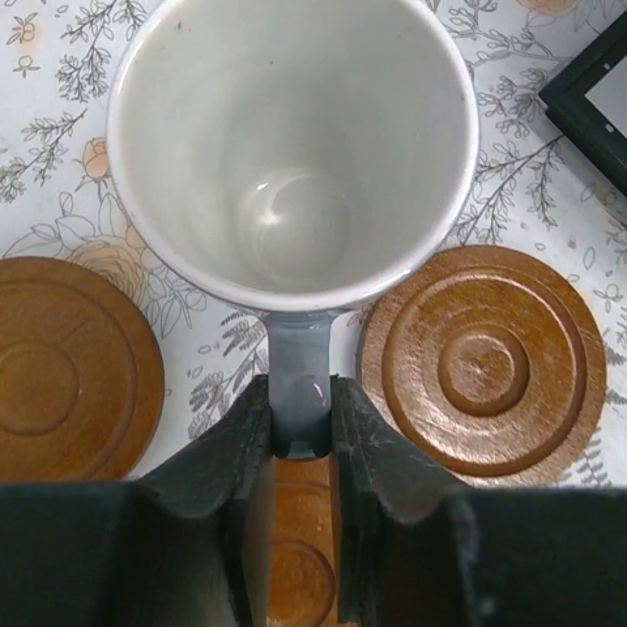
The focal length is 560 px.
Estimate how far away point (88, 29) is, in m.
0.258
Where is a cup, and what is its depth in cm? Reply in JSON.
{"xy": [294, 110], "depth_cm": 13.8}
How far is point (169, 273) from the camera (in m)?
0.249
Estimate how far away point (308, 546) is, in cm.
23.3
